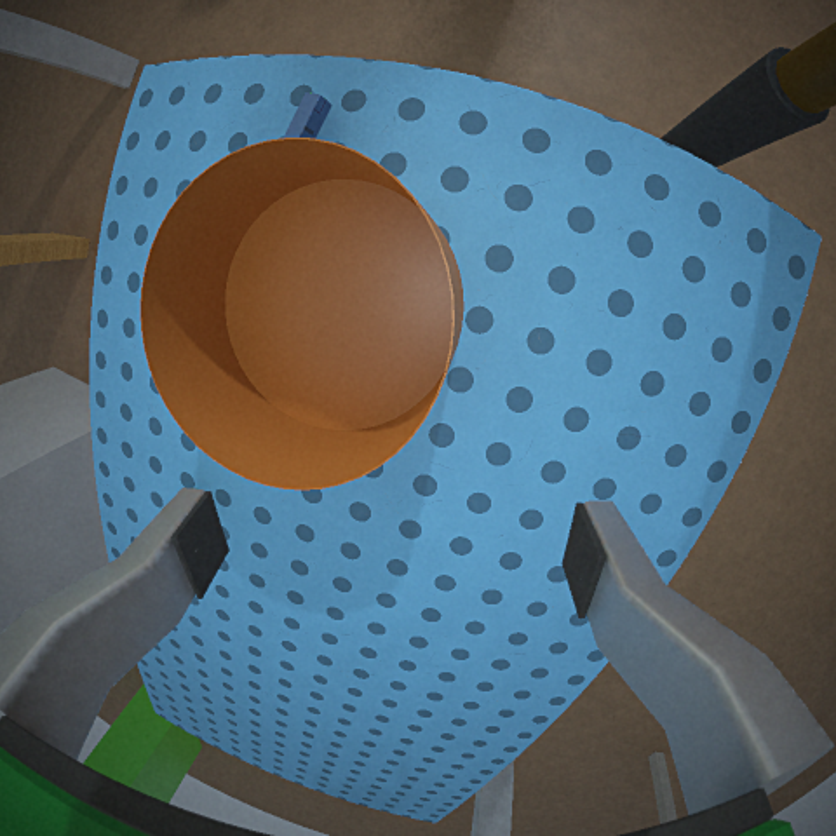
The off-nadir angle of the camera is 21 degrees.
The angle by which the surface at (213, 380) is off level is 88 degrees.
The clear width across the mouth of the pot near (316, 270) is 25.1 centimetres.
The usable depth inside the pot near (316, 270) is 12.0 centimetres.
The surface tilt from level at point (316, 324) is 0 degrees.
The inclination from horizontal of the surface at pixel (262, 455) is 88 degrees.
